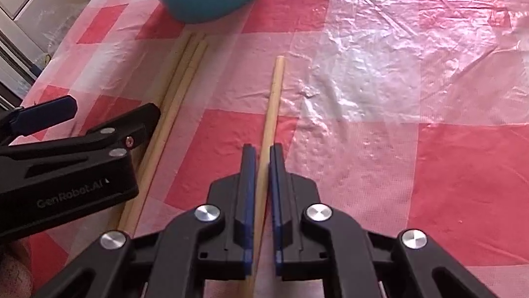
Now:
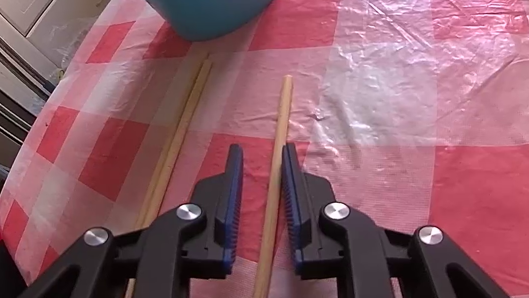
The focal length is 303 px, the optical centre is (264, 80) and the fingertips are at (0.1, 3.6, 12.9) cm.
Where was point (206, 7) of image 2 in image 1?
out of view
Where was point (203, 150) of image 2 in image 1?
[195, 124]
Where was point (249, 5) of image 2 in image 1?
out of view
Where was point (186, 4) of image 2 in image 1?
out of view
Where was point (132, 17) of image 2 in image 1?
[125, 0]
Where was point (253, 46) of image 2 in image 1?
[246, 29]
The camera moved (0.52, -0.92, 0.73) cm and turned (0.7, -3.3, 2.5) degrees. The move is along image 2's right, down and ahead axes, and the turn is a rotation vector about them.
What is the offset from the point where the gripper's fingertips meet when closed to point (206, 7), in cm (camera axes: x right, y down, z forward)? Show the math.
Match in image 1: out of view, so can't triangulate
Depth by eye ≈ 19.2 cm
Right of the camera = (x - centre x) × depth / focal length = (206 - 264) × 19.2 / 303 = -3.7 cm
Down from the camera = (y - centre y) × depth / focal length = (7 - 80) × 19.2 / 303 = -4.6 cm
Offset = (right, down, depth) - fingertips = (-3.7, -4.6, 19.2) - (0.1, 3.6, 12.9) = (-3.8, -8.2, 6.3) cm
Would closing now pinch that exact spot? no
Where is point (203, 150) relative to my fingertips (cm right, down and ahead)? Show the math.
Match in image 1: (195, 124)
Lens distortion: small
Without the rotation = (195, 124) rotated by (-0.7, 3.3, -2.5) degrees = (215, 130)
Shift in y = 130 - 150 = -20 px
Pixels from centre = 130 - 80 = 50 px
Depth = (focal length × move down - pixels from centre × move ahead) / shift = (303 × (-0.92) - 50 × 0.73) / (-20) = (-278.76 - 36.5) / (-20) = -315.26 / (-20) = 15.8 cm
Right of the camera ≈ -3.3 cm
Down from the camera ≈ 3.8 cm
Offset = (right, down, depth) - fingertips = (-3.3, 3.8, 15.8) - (0.1, 3.6, 12.9) = (-3.4, 0.2, 2.9) cm
Would closing now pinch that exact spot? no
